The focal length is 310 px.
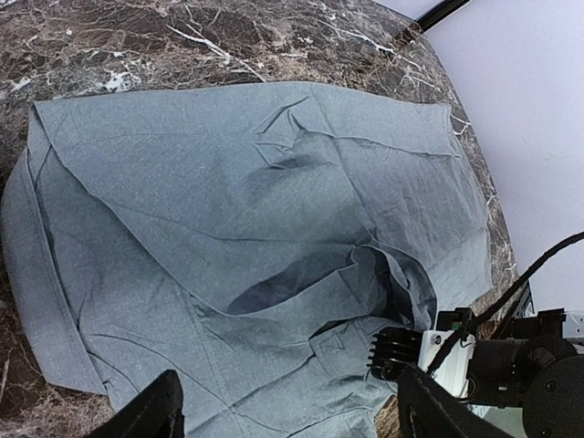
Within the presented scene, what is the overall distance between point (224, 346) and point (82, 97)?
0.224 meters

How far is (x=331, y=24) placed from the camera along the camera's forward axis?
1.384ft

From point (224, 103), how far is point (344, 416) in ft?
1.058

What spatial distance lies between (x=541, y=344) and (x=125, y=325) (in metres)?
0.303

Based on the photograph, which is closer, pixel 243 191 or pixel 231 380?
pixel 231 380

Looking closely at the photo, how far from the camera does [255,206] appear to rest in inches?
10.01

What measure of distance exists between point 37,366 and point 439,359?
0.267m

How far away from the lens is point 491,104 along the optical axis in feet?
2.024

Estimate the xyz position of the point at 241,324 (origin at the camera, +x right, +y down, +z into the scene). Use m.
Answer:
(-0.034, 0.082, 0.237)

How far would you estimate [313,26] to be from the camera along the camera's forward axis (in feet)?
1.294

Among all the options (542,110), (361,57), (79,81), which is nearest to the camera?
(79,81)

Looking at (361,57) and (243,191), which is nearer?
(243,191)

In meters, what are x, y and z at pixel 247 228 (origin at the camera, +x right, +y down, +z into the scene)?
(-0.029, 0.007, 0.248)

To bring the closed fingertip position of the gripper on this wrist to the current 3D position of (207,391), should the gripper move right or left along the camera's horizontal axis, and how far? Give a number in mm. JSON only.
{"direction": "left", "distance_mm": 61}

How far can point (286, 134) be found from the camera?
30.6 cm

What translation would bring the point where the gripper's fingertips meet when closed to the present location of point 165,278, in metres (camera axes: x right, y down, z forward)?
(-0.086, -0.013, 0.115)

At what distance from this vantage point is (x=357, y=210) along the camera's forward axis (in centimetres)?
32.8

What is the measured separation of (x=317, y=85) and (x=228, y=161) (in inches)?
6.61

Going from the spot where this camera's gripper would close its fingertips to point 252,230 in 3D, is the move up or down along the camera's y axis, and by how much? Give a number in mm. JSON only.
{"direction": "up", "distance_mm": 46}

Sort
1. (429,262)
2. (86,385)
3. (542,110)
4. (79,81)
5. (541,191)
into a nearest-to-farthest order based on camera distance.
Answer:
(86,385), (79,81), (429,262), (542,110), (541,191)

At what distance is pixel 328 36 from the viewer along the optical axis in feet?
1.334

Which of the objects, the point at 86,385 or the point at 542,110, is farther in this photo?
the point at 542,110

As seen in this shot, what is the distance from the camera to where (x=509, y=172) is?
0.615 m

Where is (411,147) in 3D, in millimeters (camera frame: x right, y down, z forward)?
(184, -105, 420)

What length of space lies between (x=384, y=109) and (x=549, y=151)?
47.4cm

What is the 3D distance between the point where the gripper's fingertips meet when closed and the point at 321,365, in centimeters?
19.3

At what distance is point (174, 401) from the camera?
0.276 ft
